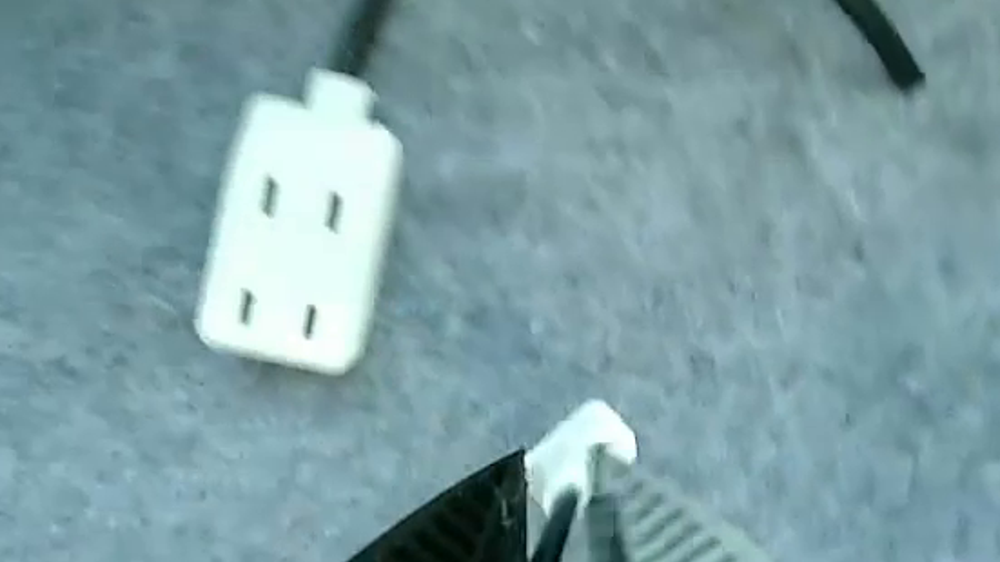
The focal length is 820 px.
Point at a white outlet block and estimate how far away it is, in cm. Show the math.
Location: (294, 225)
Opposite edges: (273, 361), (334, 73)
Apparent size = sqrt((334 - 273)^2 + (361 - 73)^2) = 294 px
Physical size ≈ 5.6 cm
Distance = focal length * physical size / apparent size = 820 * 5.6 / 294 = 15.6 cm
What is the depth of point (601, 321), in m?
0.179
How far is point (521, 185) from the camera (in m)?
0.172
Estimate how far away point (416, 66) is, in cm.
16.7
